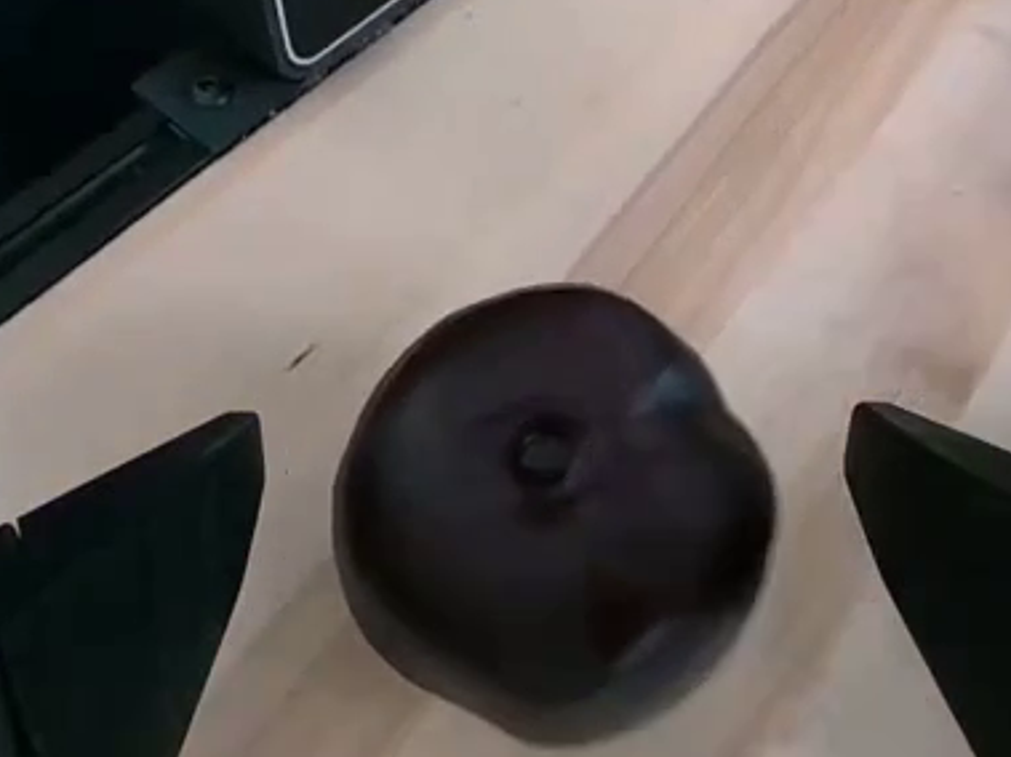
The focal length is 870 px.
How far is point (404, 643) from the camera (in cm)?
9.6
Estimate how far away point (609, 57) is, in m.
0.19
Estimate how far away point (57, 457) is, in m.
0.14
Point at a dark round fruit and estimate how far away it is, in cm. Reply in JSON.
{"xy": [553, 513], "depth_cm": 9.4}
